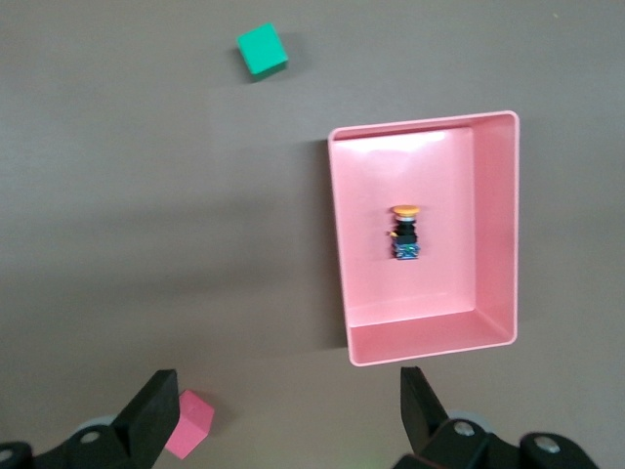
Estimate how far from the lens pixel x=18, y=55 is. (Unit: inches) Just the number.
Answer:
19.5
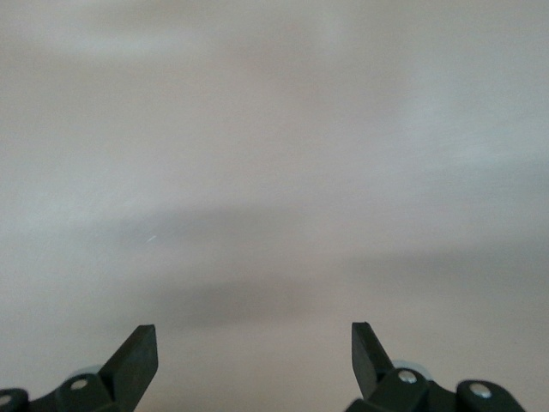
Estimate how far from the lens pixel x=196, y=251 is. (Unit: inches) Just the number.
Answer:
12.1
